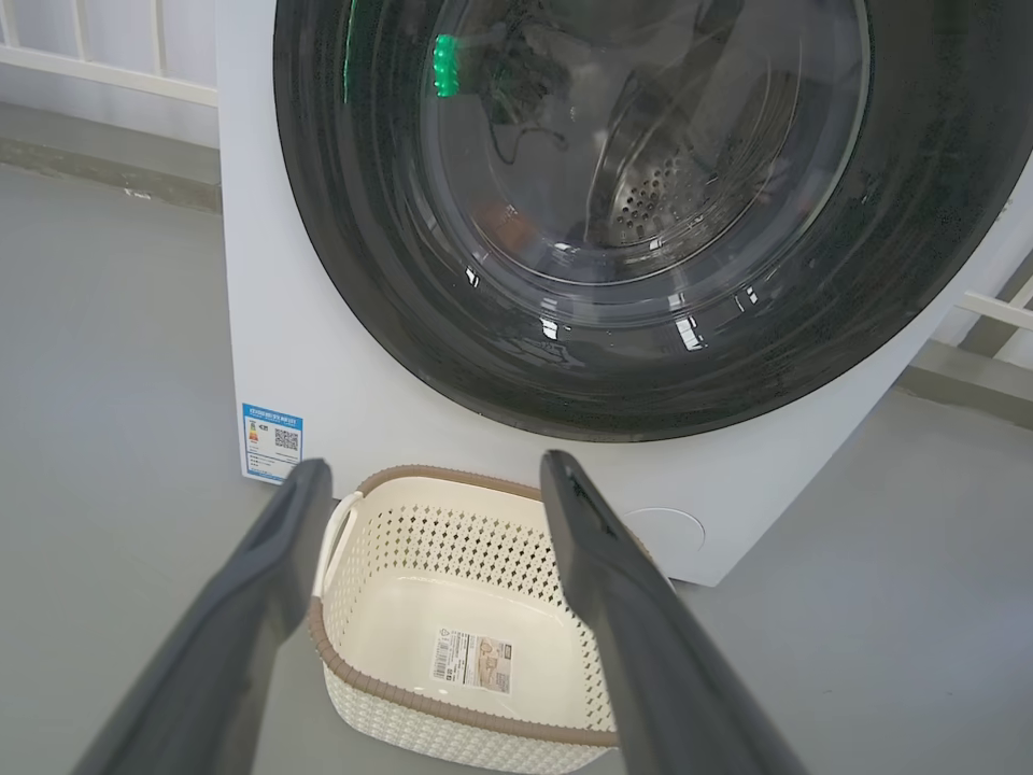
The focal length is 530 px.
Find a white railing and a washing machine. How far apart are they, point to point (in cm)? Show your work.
White railing: at (181, 87), depth ≈ 113.3 cm
Washing machine: at (607, 219), depth ≈ 42.3 cm
Gap across the image ≈ 86.1 cm
Depth gap = 113.3 − 42.3 = 71.0 cm
Total distance = √(gap across the image² + depth gap²) = √(86.1² + 71.0²) = 111.6 cm
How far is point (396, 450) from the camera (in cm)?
56.6
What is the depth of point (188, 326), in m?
0.856
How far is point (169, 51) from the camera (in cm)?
110.5
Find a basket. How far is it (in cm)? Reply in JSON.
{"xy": [464, 676], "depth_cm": 50.8}
